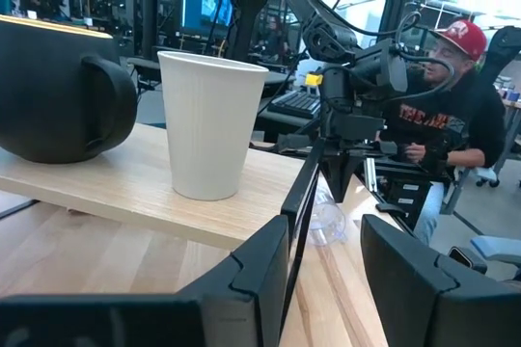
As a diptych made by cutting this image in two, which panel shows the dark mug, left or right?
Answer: left
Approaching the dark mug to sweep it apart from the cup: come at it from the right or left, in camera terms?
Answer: right
